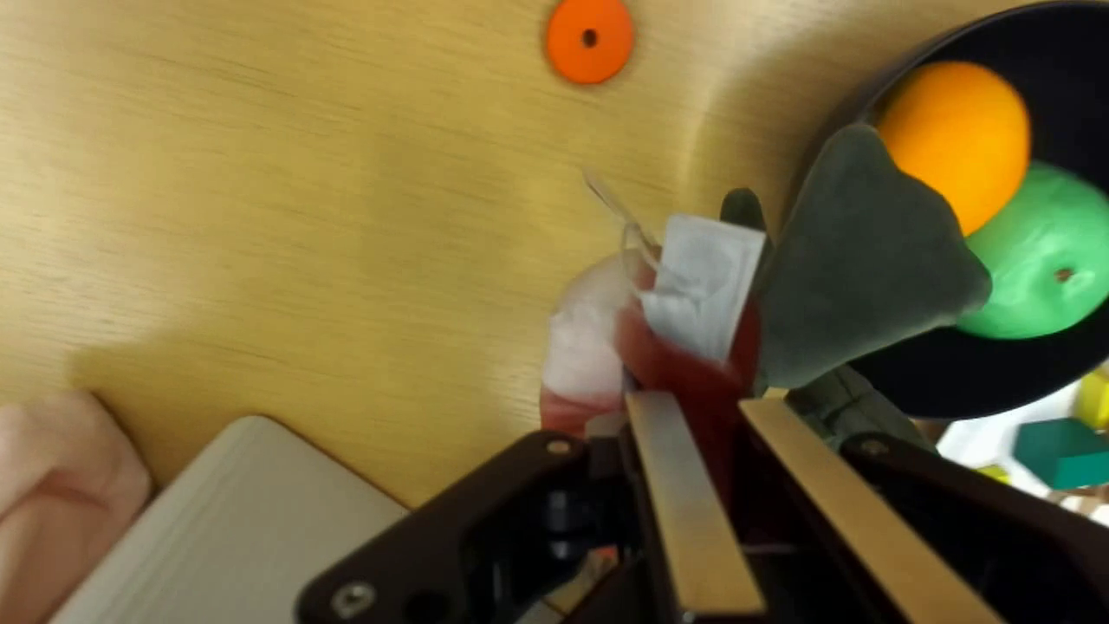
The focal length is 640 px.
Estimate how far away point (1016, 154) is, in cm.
24.9
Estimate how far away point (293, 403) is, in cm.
34.1
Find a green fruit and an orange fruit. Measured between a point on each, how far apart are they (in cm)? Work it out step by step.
Green fruit: pixel (1041, 243), depth ≈ 26.2 cm
Orange fruit: pixel (953, 124), depth ≈ 24.5 cm
Offset in the image plane ≈ 6.4 cm
Depth offset = 26.2 − 24.5 = 1.7 cm
Total distance = √(offset in the image plane² + depth offset²) = √(6.4² + 1.7²) = 6.6 cm
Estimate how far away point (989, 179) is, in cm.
24.9
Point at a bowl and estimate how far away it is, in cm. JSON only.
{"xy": [949, 373], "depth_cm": 30.7}
